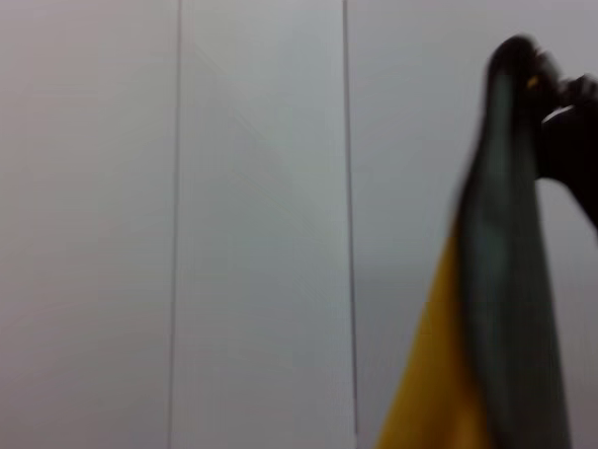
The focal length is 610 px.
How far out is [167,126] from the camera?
0.615 m

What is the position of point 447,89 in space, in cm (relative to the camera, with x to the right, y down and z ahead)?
(22.6, -20.5, 94.9)

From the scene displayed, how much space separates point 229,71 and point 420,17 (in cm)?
41.1

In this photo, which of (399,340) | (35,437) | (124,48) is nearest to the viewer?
(35,437)

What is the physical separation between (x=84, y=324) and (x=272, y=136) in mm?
376

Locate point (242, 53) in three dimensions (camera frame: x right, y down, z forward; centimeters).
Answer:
(-6.9, -20.8, 75.0)

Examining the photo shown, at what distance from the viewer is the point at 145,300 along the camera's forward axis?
56.4cm

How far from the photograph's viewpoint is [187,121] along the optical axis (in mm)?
645

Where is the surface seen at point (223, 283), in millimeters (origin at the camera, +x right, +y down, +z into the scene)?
(-83, 64, 669)

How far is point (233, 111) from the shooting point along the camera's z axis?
0.719 metres

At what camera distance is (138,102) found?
0.582 metres

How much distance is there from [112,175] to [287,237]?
301 mm

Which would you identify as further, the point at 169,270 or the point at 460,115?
the point at 460,115

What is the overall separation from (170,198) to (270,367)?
24.9 cm

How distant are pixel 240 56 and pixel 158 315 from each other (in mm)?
341

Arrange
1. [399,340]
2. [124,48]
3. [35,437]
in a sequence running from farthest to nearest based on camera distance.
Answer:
[399,340] > [124,48] > [35,437]

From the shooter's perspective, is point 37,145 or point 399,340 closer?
point 37,145

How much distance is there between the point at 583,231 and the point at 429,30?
0.386m

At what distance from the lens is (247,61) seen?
29.89 inches

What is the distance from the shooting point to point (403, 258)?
0.932 metres

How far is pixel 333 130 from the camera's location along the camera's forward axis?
3.116 feet

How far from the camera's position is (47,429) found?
1.520 feet

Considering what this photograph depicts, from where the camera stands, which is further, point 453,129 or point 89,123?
point 453,129
